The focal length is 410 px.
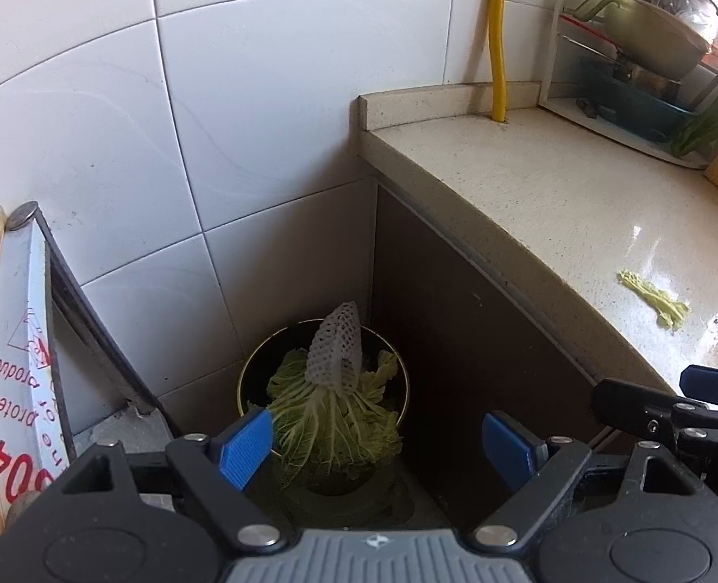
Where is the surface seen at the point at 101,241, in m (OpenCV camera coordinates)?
(-0.261, -0.056, 0.353)

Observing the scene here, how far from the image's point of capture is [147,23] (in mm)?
250

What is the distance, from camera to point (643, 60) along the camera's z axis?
1.342 feet

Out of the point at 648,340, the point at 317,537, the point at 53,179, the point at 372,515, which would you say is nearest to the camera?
the point at 317,537

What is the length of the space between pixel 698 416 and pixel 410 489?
786mm

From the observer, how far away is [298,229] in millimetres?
488

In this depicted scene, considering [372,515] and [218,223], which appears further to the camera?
[372,515]

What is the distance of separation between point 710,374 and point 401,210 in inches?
14.37

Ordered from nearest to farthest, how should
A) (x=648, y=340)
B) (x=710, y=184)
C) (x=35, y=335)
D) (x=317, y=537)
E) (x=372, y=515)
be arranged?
(x=317, y=537)
(x=35, y=335)
(x=648, y=340)
(x=710, y=184)
(x=372, y=515)

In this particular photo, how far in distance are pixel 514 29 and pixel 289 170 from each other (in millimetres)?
353

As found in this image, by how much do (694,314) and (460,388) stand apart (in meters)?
0.31

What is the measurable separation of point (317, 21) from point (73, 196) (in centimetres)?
28.2

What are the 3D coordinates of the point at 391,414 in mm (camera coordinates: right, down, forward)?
(38, 148, 472)

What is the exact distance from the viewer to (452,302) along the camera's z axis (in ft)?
1.45

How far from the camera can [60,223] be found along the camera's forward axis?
31.3 cm

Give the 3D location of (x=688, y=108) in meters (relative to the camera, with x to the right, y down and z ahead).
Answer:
(0.504, -0.302, 0.429)

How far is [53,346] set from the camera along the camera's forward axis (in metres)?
0.21

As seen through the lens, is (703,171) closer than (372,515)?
Yes

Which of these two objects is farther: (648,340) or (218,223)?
(218,223)

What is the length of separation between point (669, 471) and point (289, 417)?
42.7 centimetres

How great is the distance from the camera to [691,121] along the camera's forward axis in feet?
1.34

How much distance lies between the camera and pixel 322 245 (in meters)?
0.52

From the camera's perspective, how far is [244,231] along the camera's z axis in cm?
44.8
